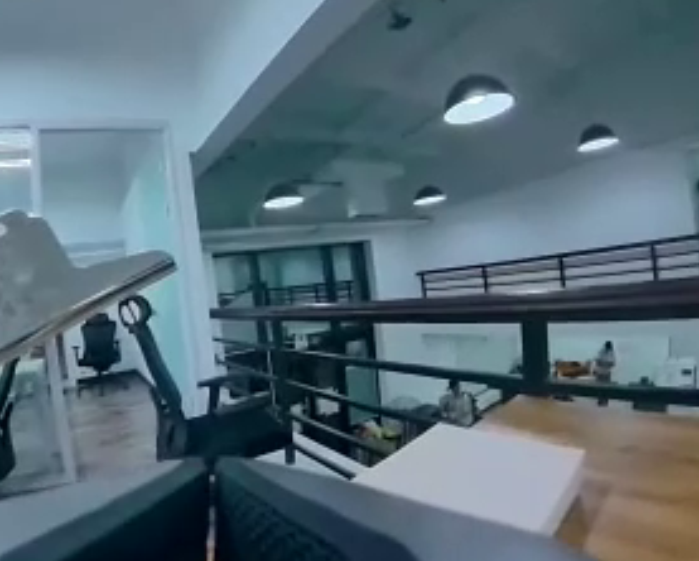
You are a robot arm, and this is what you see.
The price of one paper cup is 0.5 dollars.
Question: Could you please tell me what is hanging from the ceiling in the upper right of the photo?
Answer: Dome-shaped lamps

Question: Find the distance between the surface at 556,170 and the camera. Give it in m. Leave out the unit.
Answer: 6.07

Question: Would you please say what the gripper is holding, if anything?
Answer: The gripper does not appear to be holding anything.

Question: The surface at 193,243: less than 1.1 m from camera? Return a boolean.
Answer: False

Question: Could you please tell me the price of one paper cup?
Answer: 0.5 dollars

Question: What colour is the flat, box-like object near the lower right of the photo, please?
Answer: It is white.

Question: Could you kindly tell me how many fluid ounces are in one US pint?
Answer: There are 16 US fluid ounces in one US pint.

Question: checking depth order, the surface at 422,109 or the point near 34,289 nearer the camera?
Answer: point near 34,289

